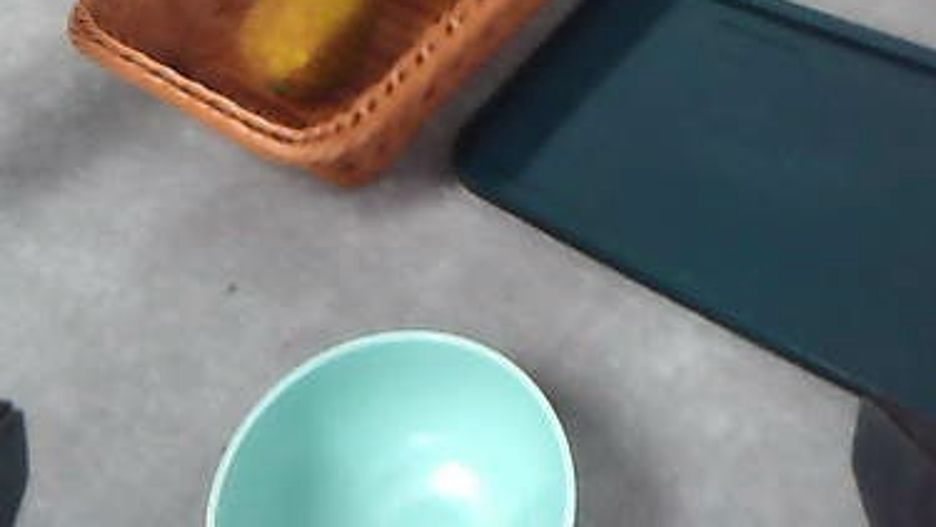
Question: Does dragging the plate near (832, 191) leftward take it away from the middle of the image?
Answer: no

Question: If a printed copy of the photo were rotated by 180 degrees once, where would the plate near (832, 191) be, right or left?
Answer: left

